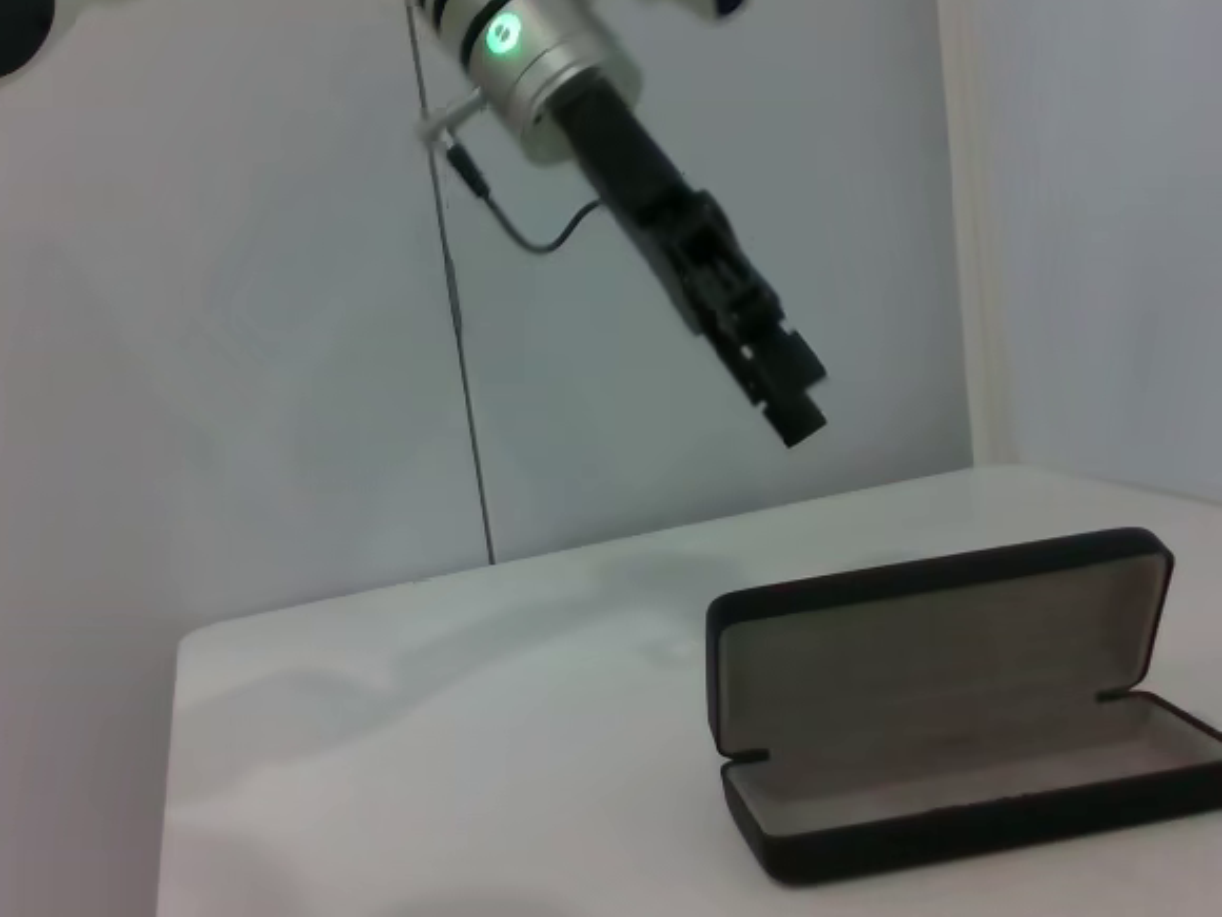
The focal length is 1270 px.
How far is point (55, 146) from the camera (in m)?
0.709
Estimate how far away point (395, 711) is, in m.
0.591
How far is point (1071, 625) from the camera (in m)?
0.429
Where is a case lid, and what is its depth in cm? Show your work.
Position in the image: (972, 644)
Endpoints: (709, 686), (1160, 614)
Span in pixels = √((1160 - 709)² + (686 - 614)²) = 457 px
Physical span ≈ 15.4 cm
Distance = focal length × physical span / span in pixels = 1270 × 15.4 / 457 = 42.8 cm
